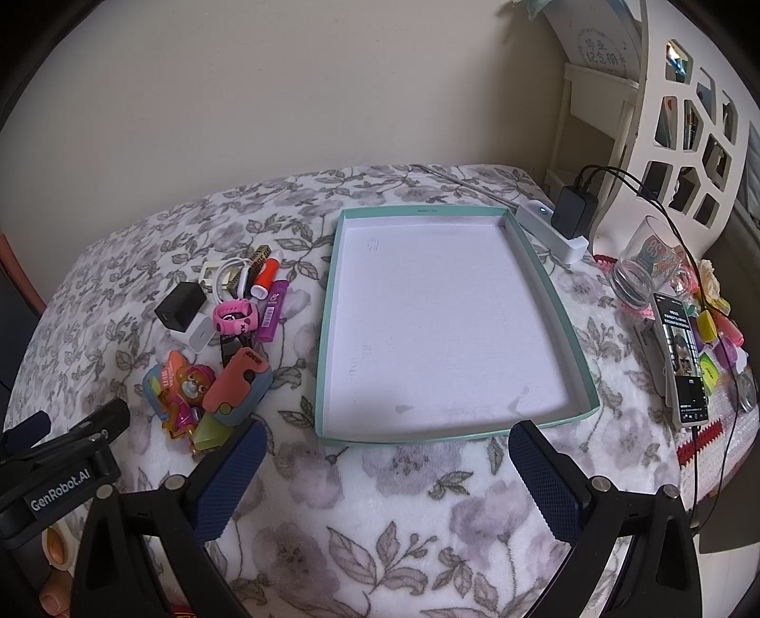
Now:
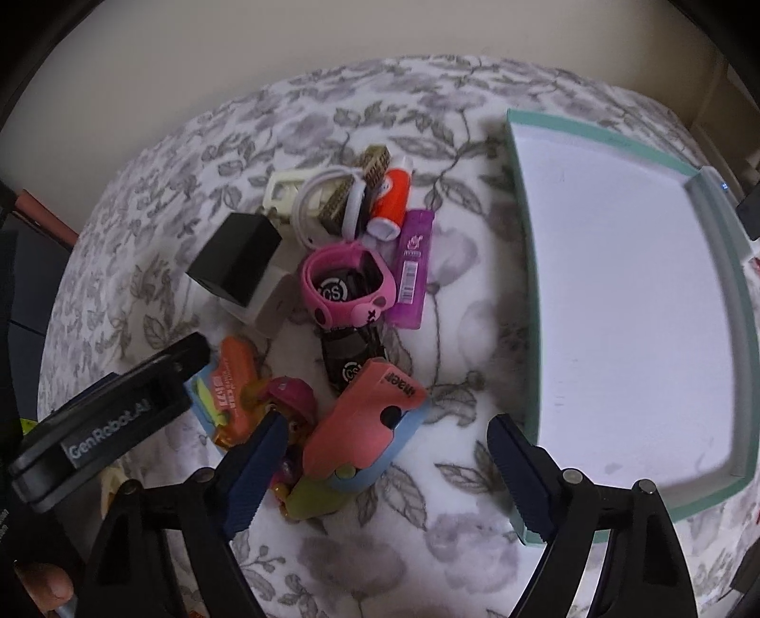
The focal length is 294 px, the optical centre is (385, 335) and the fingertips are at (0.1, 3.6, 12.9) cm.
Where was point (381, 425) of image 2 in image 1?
[243, 380]
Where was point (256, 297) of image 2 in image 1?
[190, 328]
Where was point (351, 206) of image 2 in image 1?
[241, 279]
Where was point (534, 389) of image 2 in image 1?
[321, 362]
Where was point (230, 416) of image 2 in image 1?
[168, 390]
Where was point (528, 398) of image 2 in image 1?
[318, 367]
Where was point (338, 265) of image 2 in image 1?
[233, 310]
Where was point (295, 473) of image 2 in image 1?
[199, 416]
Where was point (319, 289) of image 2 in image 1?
[221, 319]
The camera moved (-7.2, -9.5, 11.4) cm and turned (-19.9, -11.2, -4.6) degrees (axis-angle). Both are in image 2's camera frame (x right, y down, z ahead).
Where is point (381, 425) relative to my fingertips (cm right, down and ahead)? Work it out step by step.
Match in image 1: (243, 380)
Lens distortion: small
Without the rotation = (243, 380) rotated by (19.9, 11.2, 4.6) degrees = (309, 268)
Shift in y = 268 - 425 = -157 px
Pixels from centre = 268 - 335 = -67 px
Depth = (focal length × move down - pixels from centre × move ahead) / shift = (294 × (-9.5) - (-67) × 11.4) / (-157) = (-2793 - (-763.8)) / (-157) = -2029.2 / (-157) = 12.9 cm
Right of the camera ≈ -0.2 cm
Down from the camera ≈ 4.1 cm
Offset = (right, down, depth) - fingertips = (-0.2, 4.1, 12.9) - (0.1, 3.6, 12.9) = (-0.3, 0.5, 0.0) cm
If I closed now, would that point be between the fingertips? yes
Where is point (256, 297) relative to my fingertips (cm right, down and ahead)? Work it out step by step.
Match in image 1: (190, 328)
Lens distortion: significant, but it mostly cancels in the depth
Without the rotation = (190, 328) rotated by (19.9, 11.2, 4.6) degrees = (258, 213)
Shift in y = 213 - 297 = -84 px
Pixels from centre = 213 - 335 = -122 px
Depth = (focal length × move down - pixels from centre × move ahead) / shift = (294 × (-9.5) - (-122) × 11.4) / (-84) = (-2793 - (-1390.8)) / (-84) = -1402.2 / (-84) = 16.7 cm
Right of the camera ≈ -7.9 cm
Down from the camera ≈ -2.3 cm
Offset = (right, down, depth) - fingertips = (-7.9, -2.3, 16.7) - (0.1, 3.6, 12.9) = (-8.0, -5.9, 3.8) cm
If I closed now, would that point be between the fingertips? no
